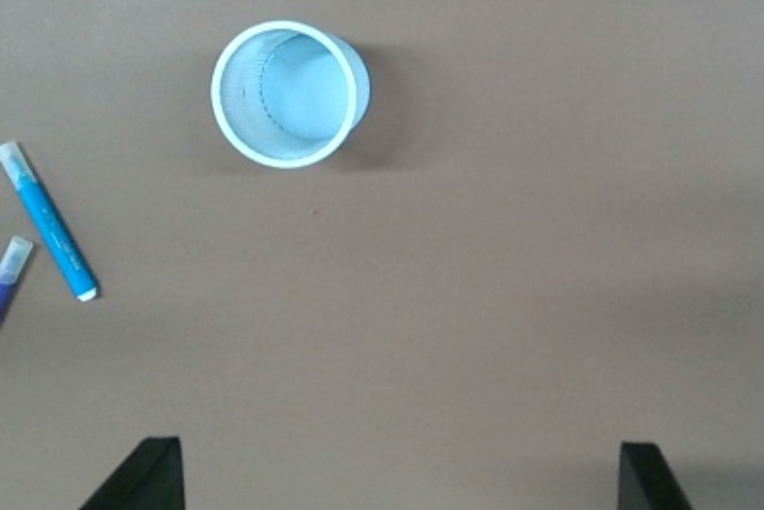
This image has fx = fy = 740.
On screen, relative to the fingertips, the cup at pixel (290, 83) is higher.
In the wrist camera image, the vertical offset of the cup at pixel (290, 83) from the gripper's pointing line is 3.7 inches up.
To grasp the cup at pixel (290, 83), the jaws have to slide left.
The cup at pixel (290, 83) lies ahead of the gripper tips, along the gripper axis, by 15.6 inches.
